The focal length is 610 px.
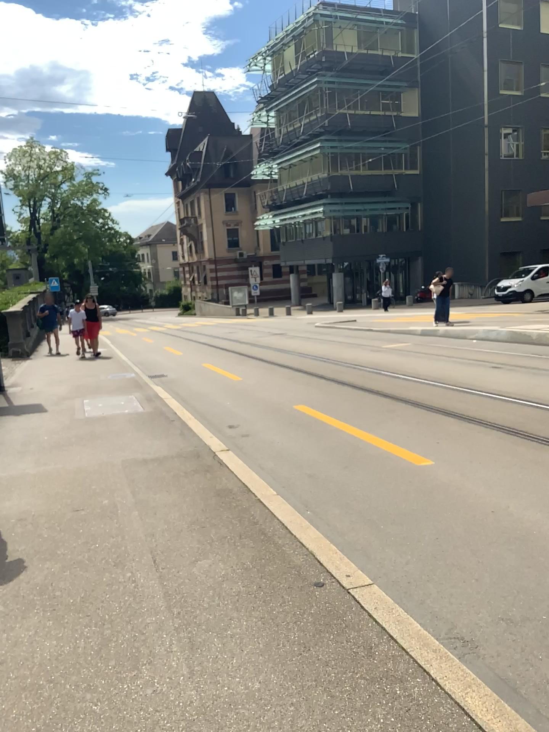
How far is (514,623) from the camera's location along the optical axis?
8.81 feet

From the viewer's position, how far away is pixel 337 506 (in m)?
4.14

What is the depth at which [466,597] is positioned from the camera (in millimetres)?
2914

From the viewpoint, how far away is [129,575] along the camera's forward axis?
318cm

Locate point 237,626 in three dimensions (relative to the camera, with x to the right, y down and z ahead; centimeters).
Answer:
(-16, 116, 264)

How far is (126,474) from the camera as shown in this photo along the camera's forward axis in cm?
491

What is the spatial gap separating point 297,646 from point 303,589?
48cm

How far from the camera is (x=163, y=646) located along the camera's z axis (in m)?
2.52

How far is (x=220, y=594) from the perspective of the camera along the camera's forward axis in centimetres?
293

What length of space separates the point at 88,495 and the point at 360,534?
2053mm

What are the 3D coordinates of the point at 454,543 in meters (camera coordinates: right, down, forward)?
(1.04, 1.06, 3.49)

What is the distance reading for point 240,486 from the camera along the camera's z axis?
4.48 m

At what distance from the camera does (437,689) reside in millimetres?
2189

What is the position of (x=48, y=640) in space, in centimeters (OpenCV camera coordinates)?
(-96, 121, 261)

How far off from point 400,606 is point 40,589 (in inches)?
69.9
